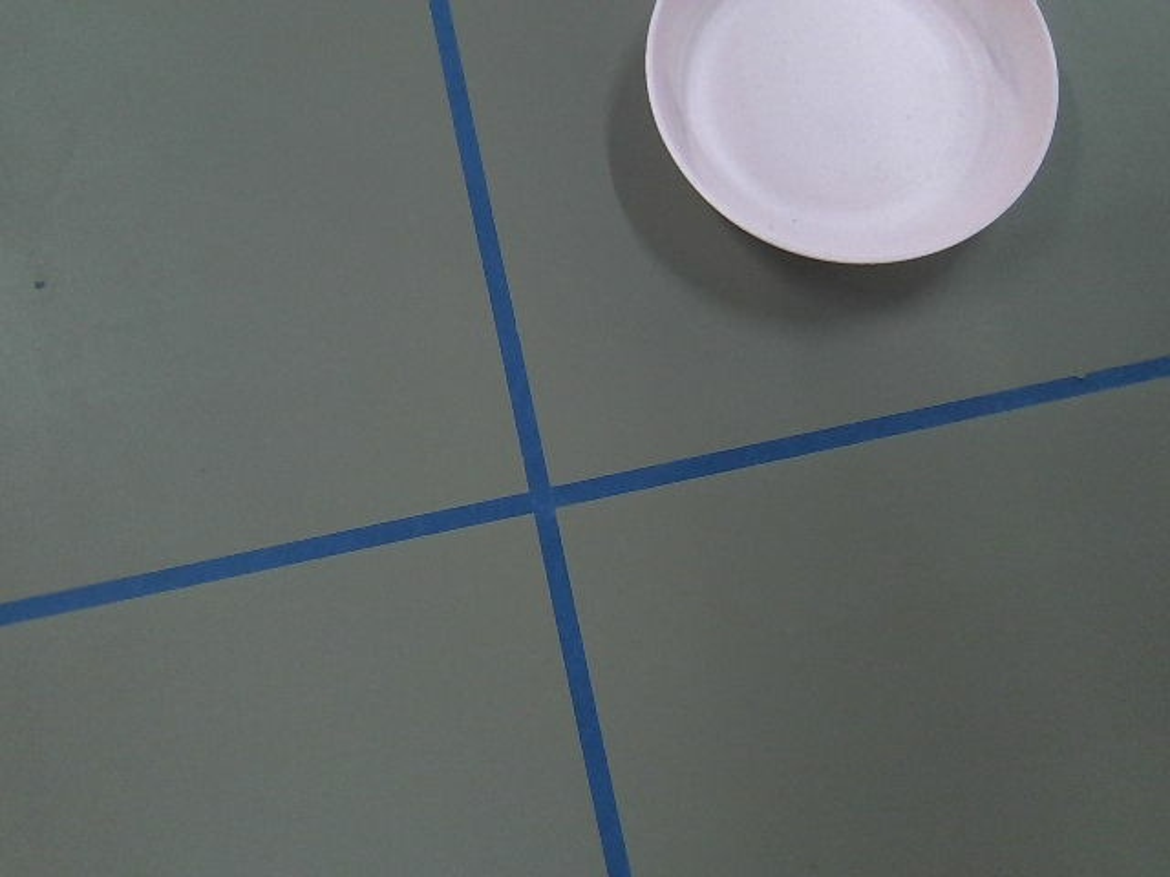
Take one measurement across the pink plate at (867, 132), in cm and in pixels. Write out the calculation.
True span ~ 18.7 cm
Opposite edges: (660, 131), (1052, 131)
Span in the image = 1052 - 660 = 392 px
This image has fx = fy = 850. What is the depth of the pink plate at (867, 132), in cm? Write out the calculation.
Distance = focal length * true span / span in the image = 850 * 18.7 / 392 = 40.5 cm
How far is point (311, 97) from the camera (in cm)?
43.0
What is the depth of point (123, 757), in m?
0.382
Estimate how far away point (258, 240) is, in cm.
41.9
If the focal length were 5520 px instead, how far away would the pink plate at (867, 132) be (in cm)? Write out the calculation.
Distance = focal length * true span / span in the image = 5520 * 18.7 / 392 = 263.3 cm
